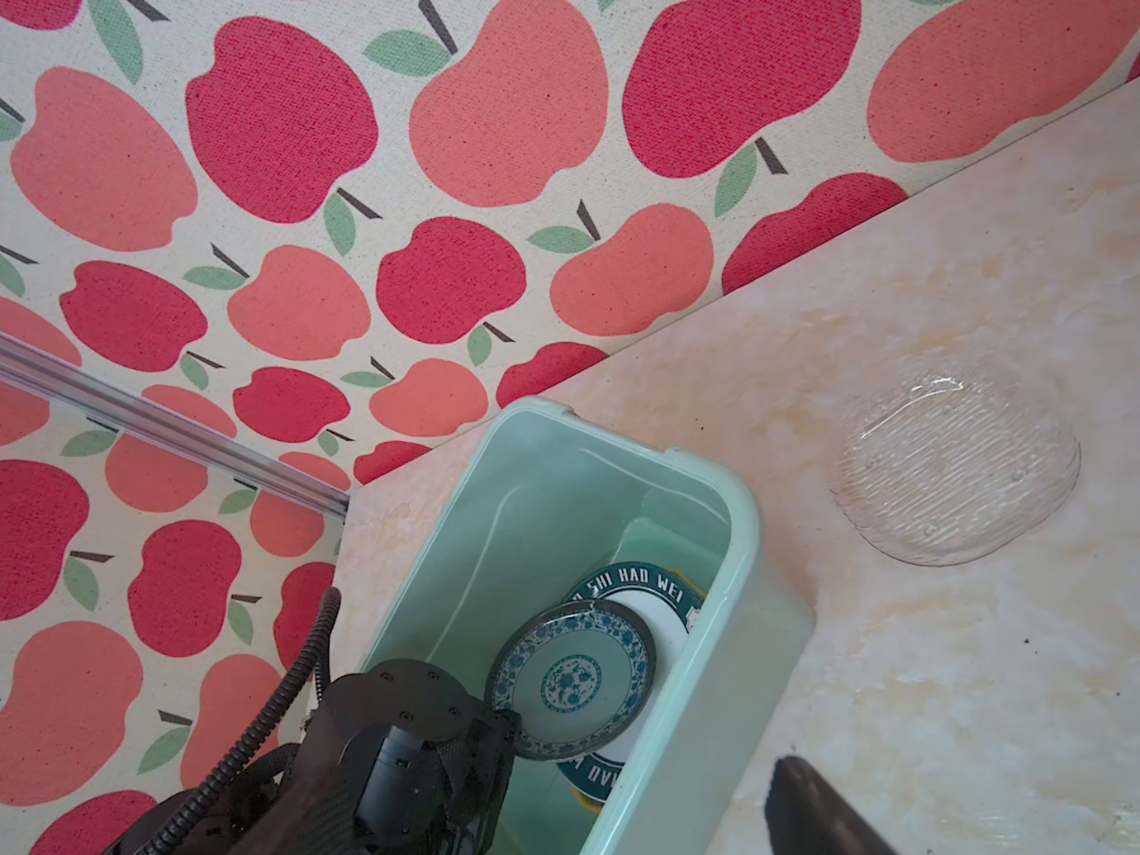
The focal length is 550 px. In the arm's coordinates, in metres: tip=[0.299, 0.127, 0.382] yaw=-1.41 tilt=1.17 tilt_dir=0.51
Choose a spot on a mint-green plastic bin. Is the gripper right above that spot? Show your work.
Mint-green plastic bin: pixel (572, 501)
Spot straight below the gripper: (931, 833)
Gap right in the picture ≈ -0.196 m
Gap up in the picture ≈ 0.253 m
Picture right, in the arm's axes = (cos(yaw), sin(yaw)) = (cos(-1.41), sin(-1.41)) = (0.160, -0.987)
Picture up, in the arm's axes = (-sin(yaw), cos(yaw)) = (0.987, 0.160)
Move = gap right · picture right + gap up · picture up = -0.196 · (0.160, -0.987) + 0.253 · (0.987, 0.160) = (0.218, 0.234) m
Target = tip + move = (0.299, 0.127) + (0.218, 0.234) = (0.517, 0.361) m
Length of the move = √(0.218² + 0.234²) = 0.320 m
Lined up (within 0.02 m)? 0.320 ≥ 0.02, so no
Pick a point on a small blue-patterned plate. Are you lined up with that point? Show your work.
Small blue-patterned plate: pixel (572, 669)
Spot straight below the gripper: (931, 833)
Gap right in the picture ≈ -0.202 m
Gap up in the picture ≈ 0.109 m
Picture right, in the arm's axes = (cos(yaw), sin(yaw)) = (cos(-1.41), sin(-1.41)) = (0.160, -0.987)
Picture up, in the arm's axes = (-sin(yaw), cos(yaw)) = (0.987, 0.160)
Move = gap right · picture right + gap up · picture up = -0.202 · (0.160, -0.987) + 0.109 · (0.987, 0.160) = (0.075, 0.217) m
Target = tip + move = (0.299, 0.127) + (0.075, 0.217) = (0.374, 0.344) m
Length of the move = √(0.075² + 0.217²) = 0.230 m
Lined up (within 0.02 m)? 0.230 ≥ 0.02, so no
